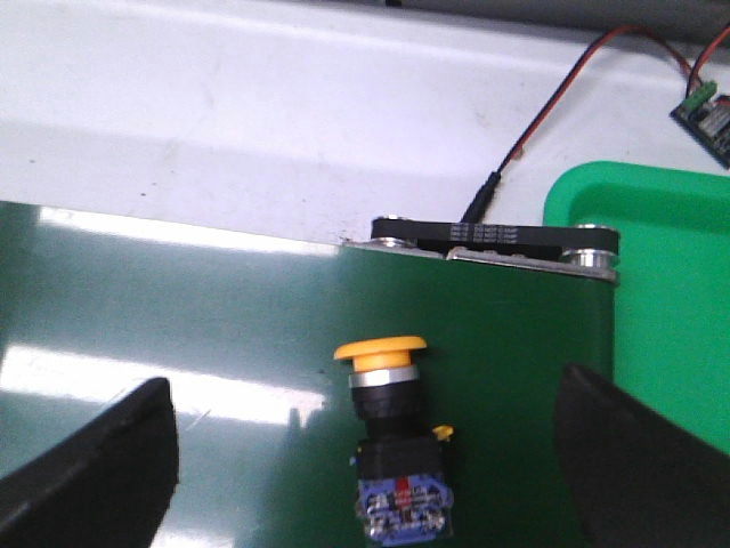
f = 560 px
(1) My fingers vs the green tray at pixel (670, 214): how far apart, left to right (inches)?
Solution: right 6.8
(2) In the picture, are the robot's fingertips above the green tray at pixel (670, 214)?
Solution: no
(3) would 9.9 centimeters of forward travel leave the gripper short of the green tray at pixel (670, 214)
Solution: yes
